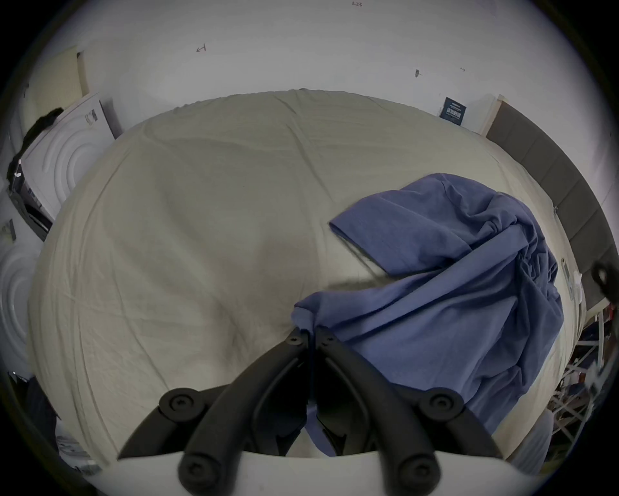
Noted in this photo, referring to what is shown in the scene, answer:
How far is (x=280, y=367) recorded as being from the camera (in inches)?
2.62

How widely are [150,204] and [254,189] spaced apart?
0.148 metres

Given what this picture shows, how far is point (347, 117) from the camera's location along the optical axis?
0.343 meters

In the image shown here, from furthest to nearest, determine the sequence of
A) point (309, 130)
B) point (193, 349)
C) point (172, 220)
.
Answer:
point (309, 130), point (172, 220), point (193, 349)

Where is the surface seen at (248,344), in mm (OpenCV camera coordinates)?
(-44, 68, 115)

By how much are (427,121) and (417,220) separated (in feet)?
1.929

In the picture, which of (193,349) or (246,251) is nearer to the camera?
(193,349)

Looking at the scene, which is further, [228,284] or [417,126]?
[417,126]

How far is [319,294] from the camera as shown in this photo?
128 mm

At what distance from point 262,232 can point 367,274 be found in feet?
0.326

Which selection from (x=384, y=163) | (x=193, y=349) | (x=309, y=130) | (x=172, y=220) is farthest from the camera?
(x=309, y=130)

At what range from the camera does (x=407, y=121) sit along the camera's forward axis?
0.398m

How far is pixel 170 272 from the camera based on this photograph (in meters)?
0.136

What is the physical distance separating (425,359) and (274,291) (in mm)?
137

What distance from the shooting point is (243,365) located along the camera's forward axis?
0.352ft

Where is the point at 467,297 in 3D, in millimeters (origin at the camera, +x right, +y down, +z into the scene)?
(152, 47, 130)

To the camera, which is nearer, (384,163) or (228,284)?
(228,284)

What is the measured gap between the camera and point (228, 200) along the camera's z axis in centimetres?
18.1

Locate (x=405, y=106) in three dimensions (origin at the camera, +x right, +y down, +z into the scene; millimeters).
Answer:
(434, -648, 591)

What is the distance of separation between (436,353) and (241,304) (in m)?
0.166

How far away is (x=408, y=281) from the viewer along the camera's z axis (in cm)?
13.7

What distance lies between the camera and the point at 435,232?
0.505 feet

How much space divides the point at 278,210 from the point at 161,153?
30.2 cm
